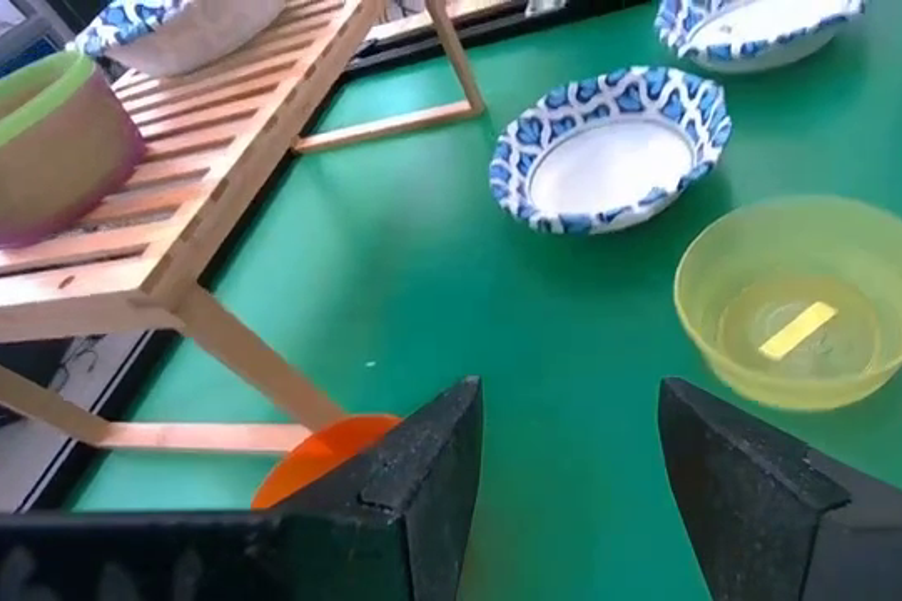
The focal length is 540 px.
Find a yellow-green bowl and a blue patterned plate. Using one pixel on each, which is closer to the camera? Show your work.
Yellow-green bowl: at (812, 282), depth: about 31.0 cm
Blue patterned plate: at (620, 139), depth: about 46.3 cm
Depths: 31.0 < 46.3
Answer: yellow-green bowl
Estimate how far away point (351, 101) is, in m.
0.722
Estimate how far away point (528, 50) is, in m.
0.648
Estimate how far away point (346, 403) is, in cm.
39.3
